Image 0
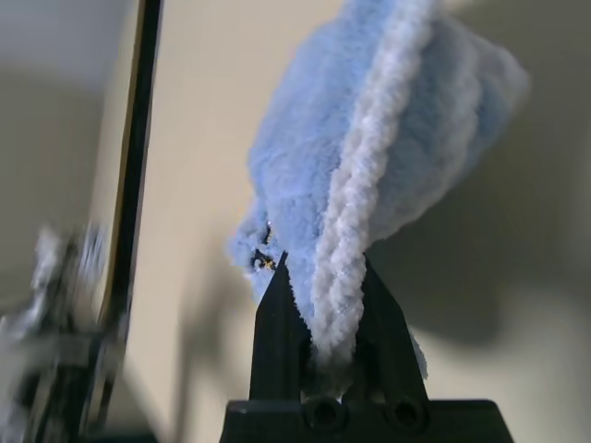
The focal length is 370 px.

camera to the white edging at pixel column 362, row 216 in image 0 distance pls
3.1 inches
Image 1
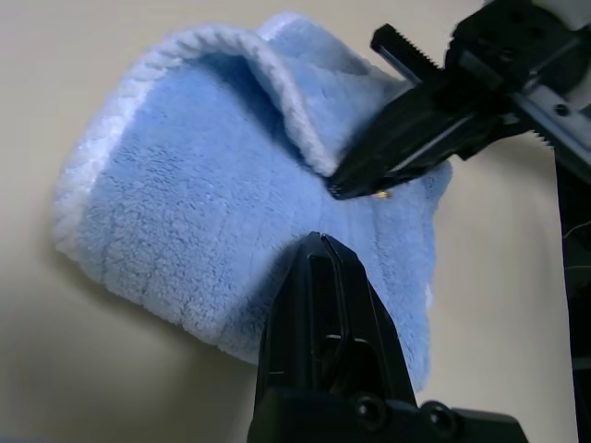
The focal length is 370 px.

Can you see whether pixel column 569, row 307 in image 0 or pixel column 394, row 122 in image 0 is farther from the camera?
pixel column 569, row 307 in image 0
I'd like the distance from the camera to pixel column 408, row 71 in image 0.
3.2 inches
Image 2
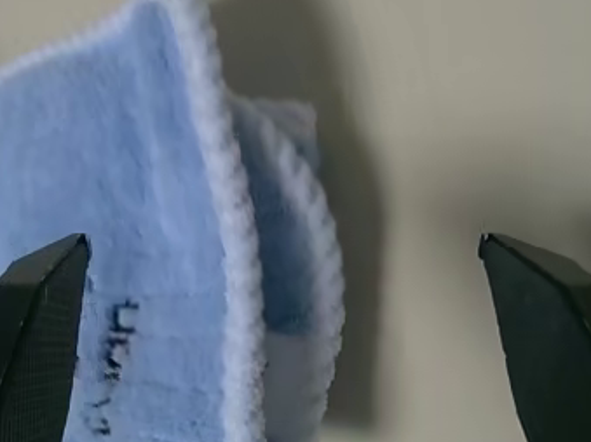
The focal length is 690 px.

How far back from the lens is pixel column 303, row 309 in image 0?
3.2 inches
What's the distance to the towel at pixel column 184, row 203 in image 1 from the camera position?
4.8 inches
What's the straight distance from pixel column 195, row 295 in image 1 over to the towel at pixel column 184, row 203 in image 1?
1.2 inches
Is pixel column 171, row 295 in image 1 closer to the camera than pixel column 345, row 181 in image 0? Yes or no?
no
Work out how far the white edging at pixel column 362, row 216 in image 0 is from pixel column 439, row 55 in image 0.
1.7 inches
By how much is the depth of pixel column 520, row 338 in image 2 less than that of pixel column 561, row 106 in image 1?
1.5 inches
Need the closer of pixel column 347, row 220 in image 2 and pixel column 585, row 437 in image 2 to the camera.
pixel column 585, row 437 in image 2
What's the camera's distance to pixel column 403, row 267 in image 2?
7.4 inches
